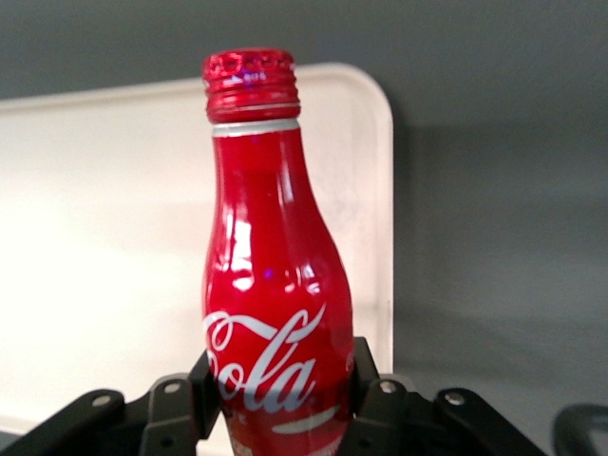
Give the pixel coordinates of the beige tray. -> (104, 237)
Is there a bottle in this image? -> yes
